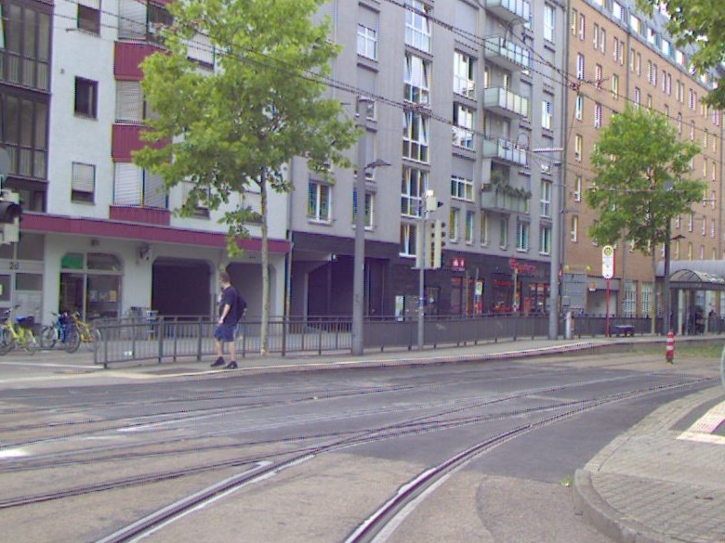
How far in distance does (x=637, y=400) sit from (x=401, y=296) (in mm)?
32280

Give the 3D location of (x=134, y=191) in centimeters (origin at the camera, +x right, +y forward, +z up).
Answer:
(-793, 3177, 266)

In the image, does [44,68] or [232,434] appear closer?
[232,434]

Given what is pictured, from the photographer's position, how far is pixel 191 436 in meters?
9.40

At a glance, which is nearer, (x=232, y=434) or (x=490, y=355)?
(x=232, y=434)

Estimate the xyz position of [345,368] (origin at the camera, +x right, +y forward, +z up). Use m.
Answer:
(-0.35, 18.90, -1.92)

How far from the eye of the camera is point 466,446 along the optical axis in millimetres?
9443

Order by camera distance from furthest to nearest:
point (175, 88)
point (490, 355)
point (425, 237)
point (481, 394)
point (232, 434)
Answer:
point (425, 237) → point (490, 355) → point (175, 88) → point (481, 394) → point (232, 434)

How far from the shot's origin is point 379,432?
1029 cm

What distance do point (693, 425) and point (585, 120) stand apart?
57416 mm

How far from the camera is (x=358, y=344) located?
23.6 metres

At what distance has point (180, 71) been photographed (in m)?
19.5

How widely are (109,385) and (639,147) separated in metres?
32.8

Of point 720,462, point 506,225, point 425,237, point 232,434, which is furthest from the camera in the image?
point 506,225

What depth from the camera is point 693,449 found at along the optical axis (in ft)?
31.6

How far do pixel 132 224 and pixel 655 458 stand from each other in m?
24.7

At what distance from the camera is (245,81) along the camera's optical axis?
1911 centimetres

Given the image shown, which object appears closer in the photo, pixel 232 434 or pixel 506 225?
pixel 232 434

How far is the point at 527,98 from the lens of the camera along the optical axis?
58.5 meters

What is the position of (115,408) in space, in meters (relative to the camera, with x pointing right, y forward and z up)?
(-3.09, 11.45, -1.65)

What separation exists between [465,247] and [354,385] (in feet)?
121

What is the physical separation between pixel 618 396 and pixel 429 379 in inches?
149

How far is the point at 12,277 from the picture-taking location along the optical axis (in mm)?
28734
